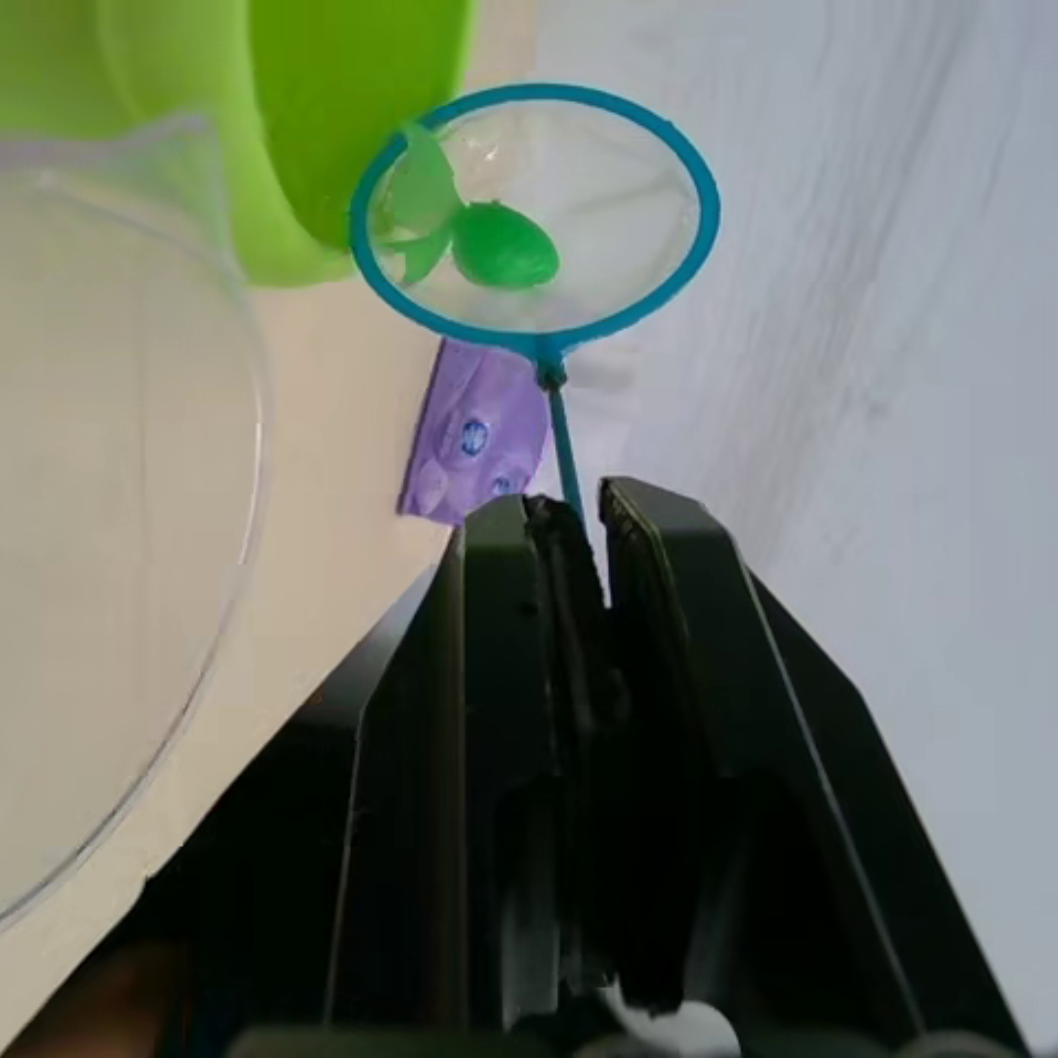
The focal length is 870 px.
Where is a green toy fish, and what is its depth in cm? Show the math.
Pixel: (501, 247)
Edges: (410, 285), (478, 204)
Span in pixels = √((478 − 410)² + (285 − 204)²) = 106 px
True span ≈ 2.3 cm
Depth = focal length × true span / span in pixels = 870 × 2.3 / 106 = 18.9 cm
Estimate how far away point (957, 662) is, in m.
0.64
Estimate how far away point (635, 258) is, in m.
0.19
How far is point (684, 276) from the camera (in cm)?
18.5
